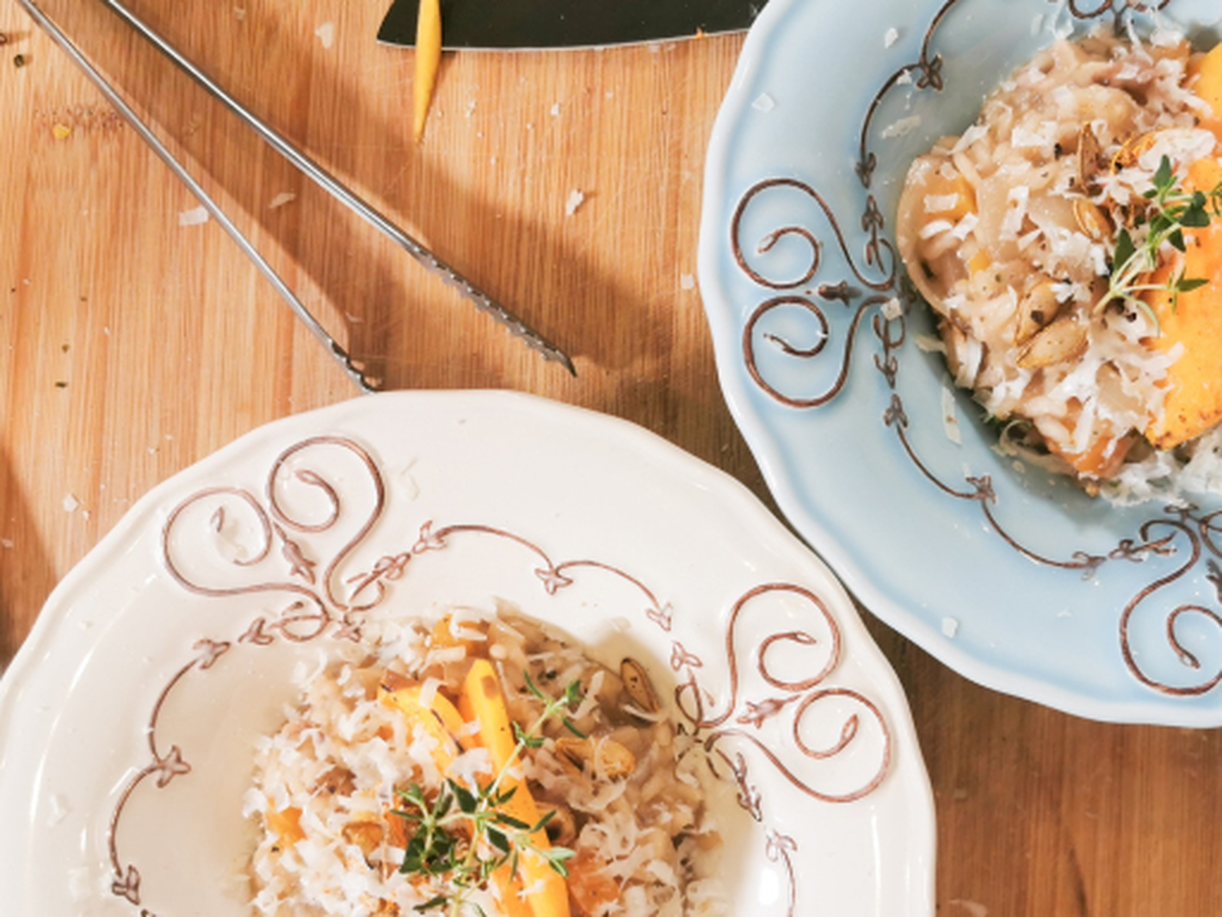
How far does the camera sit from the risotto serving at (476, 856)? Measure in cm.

34.9cm.

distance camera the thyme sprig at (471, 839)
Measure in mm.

354mm.

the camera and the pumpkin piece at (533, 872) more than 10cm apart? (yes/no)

Yes.

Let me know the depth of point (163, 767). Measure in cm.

37.4cm.

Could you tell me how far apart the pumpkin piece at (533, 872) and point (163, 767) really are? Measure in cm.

10.1cm.

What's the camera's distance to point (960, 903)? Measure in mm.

396mm.

